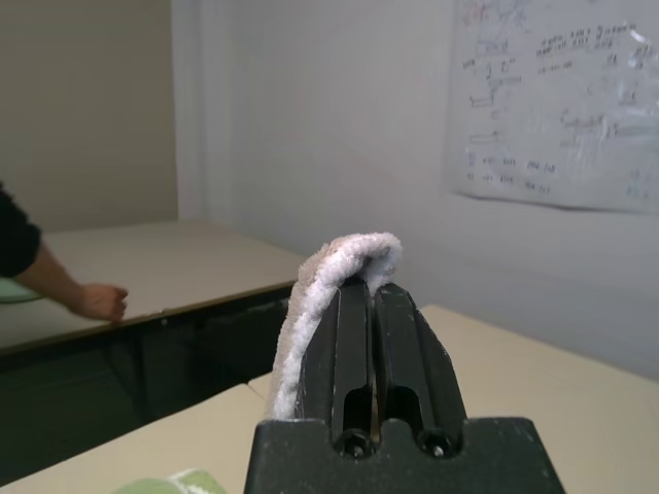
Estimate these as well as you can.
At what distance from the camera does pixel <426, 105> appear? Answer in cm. 132.4cm.
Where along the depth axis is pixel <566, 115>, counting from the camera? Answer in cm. 103.6cm.
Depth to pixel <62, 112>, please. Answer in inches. 74.0in.
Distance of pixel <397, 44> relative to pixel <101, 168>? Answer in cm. 155.1cm.
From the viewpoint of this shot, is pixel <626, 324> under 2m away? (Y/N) Y.
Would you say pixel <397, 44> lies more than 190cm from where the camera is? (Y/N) N.
